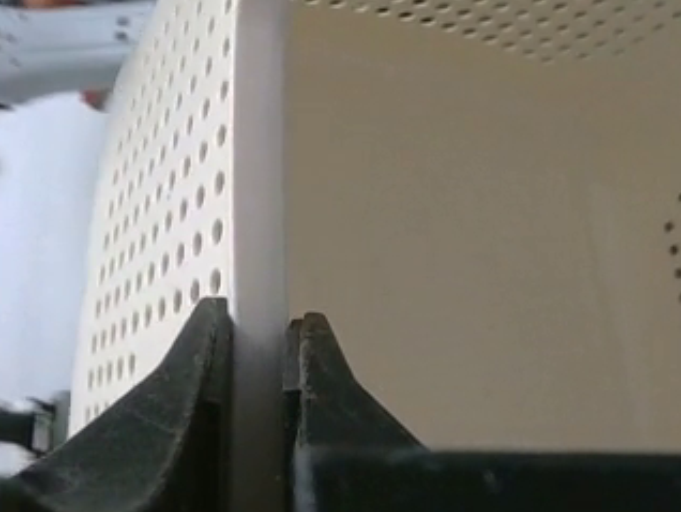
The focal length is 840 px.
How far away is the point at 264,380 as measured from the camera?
10.2 centimetres

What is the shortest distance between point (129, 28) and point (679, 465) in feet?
1.883

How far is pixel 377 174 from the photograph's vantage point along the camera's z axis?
0.328m

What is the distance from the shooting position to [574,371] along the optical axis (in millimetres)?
346

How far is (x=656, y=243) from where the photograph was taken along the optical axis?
1.221 feet

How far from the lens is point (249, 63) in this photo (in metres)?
0.145

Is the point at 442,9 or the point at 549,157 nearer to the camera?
the point at 442,9

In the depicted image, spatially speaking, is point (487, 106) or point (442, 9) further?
point (487, 106)

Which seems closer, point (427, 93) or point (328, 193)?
point (328, 193)

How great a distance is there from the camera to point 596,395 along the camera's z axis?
34.7 cm

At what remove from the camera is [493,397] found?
1.069ft

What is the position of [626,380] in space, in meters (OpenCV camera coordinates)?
(0.118, 0.051, 0.354)

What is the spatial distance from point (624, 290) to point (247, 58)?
26.4cm

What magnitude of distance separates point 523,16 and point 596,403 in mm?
157

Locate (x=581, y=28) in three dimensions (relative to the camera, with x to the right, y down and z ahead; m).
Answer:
(0.094, -0.089, 0.327)

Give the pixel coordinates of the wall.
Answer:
(262, 412)

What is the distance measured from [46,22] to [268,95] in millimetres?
488

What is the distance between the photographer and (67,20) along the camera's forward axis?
568 millimetres
